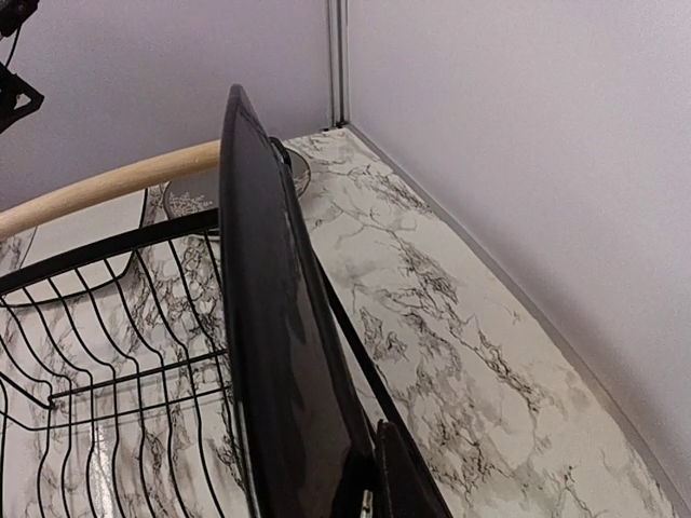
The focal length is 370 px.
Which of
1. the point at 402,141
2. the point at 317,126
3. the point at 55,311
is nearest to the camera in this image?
the point at 55,311

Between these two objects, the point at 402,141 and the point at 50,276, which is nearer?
the point at 50,276

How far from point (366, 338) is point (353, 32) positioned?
0.537 metres

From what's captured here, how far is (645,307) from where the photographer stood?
24.3cm

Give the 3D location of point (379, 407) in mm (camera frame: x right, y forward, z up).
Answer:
(37, 300, -129)

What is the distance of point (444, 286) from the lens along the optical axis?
394mm

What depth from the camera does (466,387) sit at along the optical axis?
30.7 centimetres

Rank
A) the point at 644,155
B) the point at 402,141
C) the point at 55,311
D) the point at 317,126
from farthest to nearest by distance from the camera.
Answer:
the point at 317,126 → the point at 402,141 → the point at 55,311 → the point at 644,155

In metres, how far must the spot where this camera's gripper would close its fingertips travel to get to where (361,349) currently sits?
0.243

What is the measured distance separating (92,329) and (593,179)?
536 millimetres

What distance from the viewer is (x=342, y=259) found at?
43.0 cm

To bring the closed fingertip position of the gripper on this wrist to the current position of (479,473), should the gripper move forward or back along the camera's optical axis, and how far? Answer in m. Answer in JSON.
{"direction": "forward", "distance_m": 0.156}

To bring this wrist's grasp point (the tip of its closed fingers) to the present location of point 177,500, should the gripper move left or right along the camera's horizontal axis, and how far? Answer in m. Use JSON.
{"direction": "left", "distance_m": 0.129}

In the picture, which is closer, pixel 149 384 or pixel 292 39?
pixel 149 384

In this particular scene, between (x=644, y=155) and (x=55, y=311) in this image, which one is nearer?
(x=644, y=155)

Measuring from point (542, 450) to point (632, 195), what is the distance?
22.6 cm

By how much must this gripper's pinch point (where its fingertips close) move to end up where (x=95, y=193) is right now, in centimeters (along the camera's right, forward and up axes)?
(-15.8, 11.2, 9.3)

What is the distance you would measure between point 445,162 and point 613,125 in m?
0.260

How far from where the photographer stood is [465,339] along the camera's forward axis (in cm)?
34.4

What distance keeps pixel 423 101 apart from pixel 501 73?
0.524 feet

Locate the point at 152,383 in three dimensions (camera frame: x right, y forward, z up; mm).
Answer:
(-177, 316, -122)

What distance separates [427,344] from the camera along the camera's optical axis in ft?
1.126

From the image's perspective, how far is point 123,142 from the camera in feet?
1.966

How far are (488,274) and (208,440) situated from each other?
339 mm

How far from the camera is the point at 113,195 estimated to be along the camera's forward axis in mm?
211

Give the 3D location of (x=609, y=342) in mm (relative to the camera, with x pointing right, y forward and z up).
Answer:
(264, 287, -83)

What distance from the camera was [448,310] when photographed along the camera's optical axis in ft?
1.220
